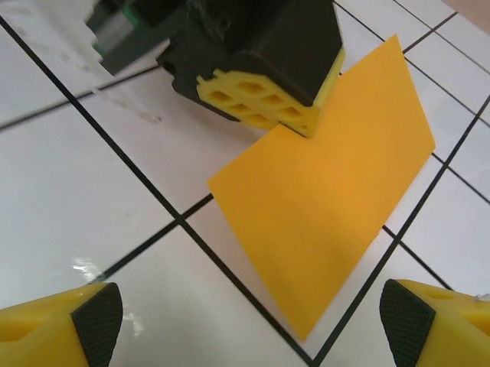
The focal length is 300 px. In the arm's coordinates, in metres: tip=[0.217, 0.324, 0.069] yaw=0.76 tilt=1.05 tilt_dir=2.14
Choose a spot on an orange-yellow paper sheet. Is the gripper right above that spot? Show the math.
Orange-yellow paper sheet: at (305, 202)
Where the gripper would land: (212, 325)
Gap right in the picture ≈ 0.035 m
Gap up in the picture ≈ 0.052 m
Picture right, in the arm's axes = (cos(yaw), sin(yaw)) = (cos(0.76), sin(0.76)) = (0.725, 0.689)
Picture up, in the arm's axes = (-sin(yaw), cos(yaw)) = (-0.689, 0.725)
Move = gap right × picture right + gap up × picture up = 0.035 × (0.725, 0.689) + 0.052 × (-0.689, 0.725) = (-0.010, 0.062) m
New position = tip + move = (0.217, 0.324) + (-0.010, 0.062) = (0.207, 0.386) m
Distance to move = √((-0.010)² + 0.062²) = 0.063 m
Lined up (within 0.02 m)? 0.063 ≥ 0.02, so no
